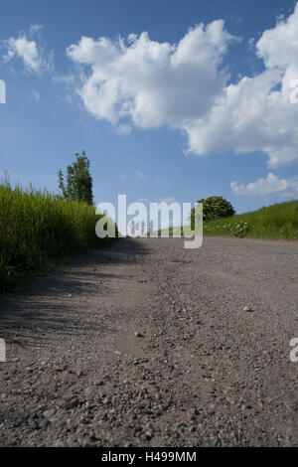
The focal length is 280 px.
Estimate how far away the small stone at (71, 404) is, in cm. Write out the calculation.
Edge pixels: (63, 405), (79, 401)
Actual size: about 8.4 cm
Size in pixels = sqrt((79 - 63)^2 + (405 - 401)^2) = 16 px
Depth = focal length * actual size / size in pixels = 280 * 8.4 / 16 = 147.0 cm
